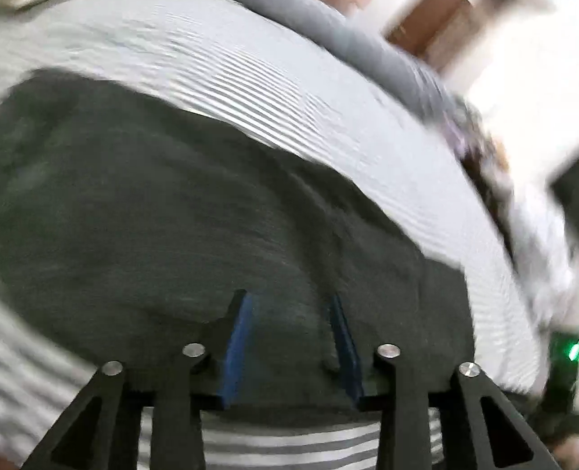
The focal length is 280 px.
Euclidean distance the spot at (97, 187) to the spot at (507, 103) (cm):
338
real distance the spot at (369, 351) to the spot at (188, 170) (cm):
17
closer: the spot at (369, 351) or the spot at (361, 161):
spot at (369, 351)
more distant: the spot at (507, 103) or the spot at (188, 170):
spot at (507, 103)
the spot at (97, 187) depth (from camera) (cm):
14
